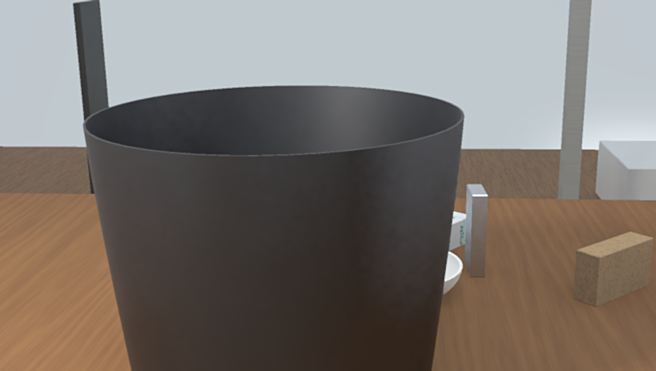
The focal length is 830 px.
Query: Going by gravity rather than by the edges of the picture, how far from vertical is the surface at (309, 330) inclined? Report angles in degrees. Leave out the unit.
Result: 6
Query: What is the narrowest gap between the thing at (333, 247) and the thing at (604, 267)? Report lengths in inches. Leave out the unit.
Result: 7.3
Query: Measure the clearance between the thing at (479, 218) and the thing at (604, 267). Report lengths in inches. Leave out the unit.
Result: 3.5
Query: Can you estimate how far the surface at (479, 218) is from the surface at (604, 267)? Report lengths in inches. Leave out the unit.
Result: 4.9
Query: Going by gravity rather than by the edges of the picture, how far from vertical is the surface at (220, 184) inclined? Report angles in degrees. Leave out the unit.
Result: 4
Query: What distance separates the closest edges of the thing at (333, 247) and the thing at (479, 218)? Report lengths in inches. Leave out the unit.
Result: 6.1
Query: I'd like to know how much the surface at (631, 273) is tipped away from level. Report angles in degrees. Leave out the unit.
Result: 90
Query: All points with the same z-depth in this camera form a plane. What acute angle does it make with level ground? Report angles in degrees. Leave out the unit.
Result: 75
